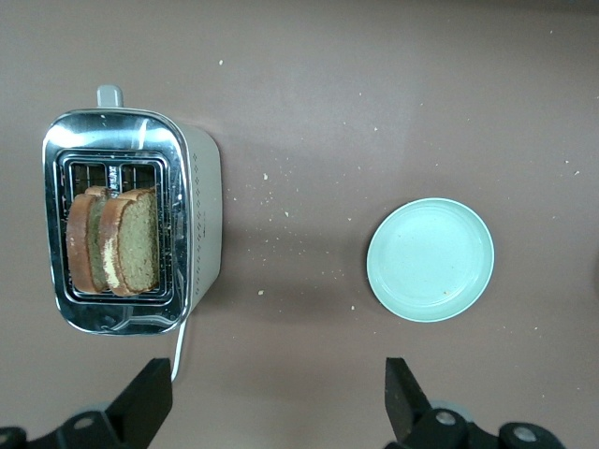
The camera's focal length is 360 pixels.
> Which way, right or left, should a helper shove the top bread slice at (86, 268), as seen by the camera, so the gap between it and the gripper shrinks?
right
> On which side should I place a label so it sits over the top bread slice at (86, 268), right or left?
left
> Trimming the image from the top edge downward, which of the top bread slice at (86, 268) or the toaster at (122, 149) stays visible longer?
the top bread slice
